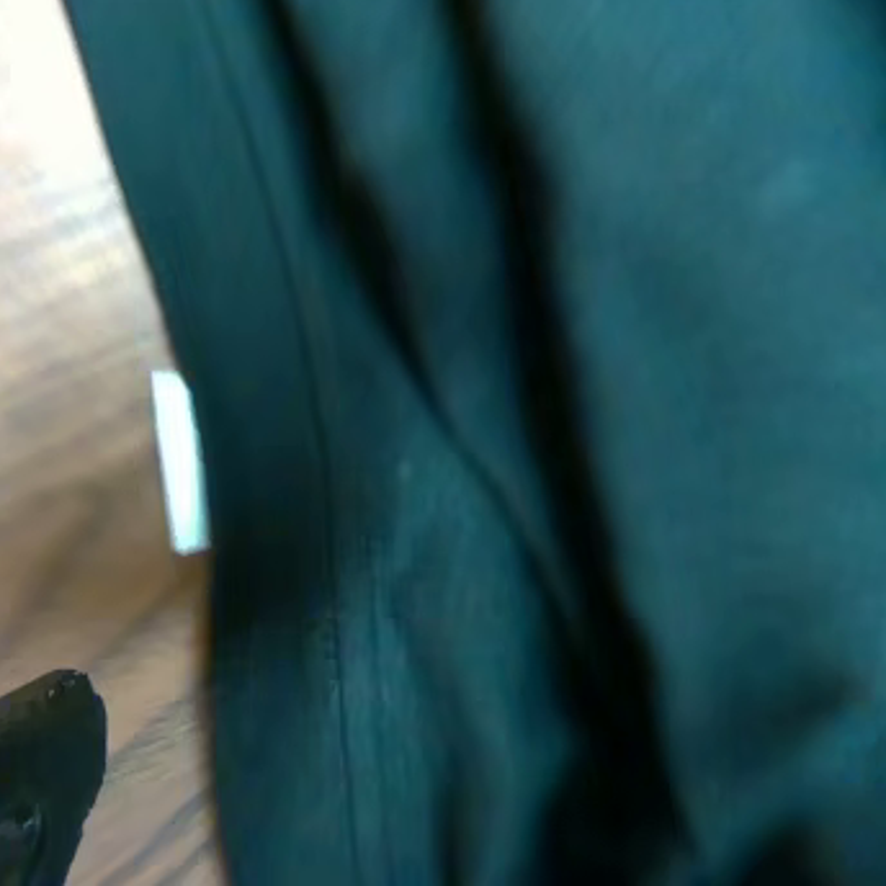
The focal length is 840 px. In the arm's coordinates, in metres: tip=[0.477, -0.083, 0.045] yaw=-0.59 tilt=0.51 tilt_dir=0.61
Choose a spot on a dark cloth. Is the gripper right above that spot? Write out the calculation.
Dark cloth: at (743, 289)
Spot straight below the gripper: (445, 627)
Gap right in the image ≈ 0.054 m
Gap up in the image ≈ 0.060 m
Image right, in the arm's axes = (cos(yaw), sin(yaw)) = (cos(-0.59), sin(-0.59)) = (0.831, -0.556)
Image up, in the arm's axes = (-sin(yaw), cos(yaw)) = (0.556, 0.831)
Move = gap right × image right + gap up × image up = 0.054 × (0.831, -0.556) + 0.060 × (0.556, 0.831) = (0.078, 0.020) m
Goal = tip + move = (0.477, -0.083) + (0.078, 0.020) = (0.555, -0.063) m
Length of the move = √(0.078² + 0.020²) = 0.081 m
Lined up (within 0.02 m)? 0.081 ≥ 0.02, so no
